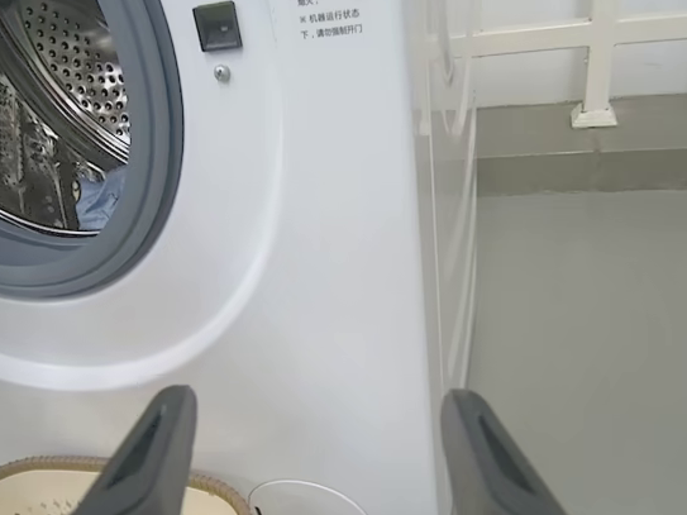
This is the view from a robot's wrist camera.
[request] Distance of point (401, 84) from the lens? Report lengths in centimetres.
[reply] About 29.4 cm
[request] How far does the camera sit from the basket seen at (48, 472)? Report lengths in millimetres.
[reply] About 523 mm
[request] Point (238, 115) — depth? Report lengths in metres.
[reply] About 0.338 m
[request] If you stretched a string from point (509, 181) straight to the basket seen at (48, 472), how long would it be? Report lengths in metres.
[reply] About 0.820 m
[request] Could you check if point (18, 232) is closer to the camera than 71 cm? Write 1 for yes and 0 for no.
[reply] 1
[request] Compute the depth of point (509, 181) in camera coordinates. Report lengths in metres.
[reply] About 1.058 m
